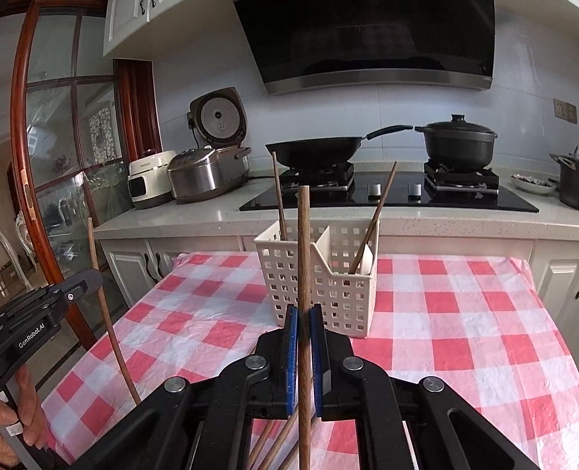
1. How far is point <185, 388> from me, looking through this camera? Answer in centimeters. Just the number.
6.2
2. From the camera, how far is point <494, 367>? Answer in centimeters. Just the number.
21.6
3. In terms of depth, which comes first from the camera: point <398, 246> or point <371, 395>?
point <371, 395>
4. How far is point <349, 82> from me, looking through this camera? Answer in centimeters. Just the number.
83.3
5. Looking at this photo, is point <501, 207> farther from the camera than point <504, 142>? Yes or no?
no
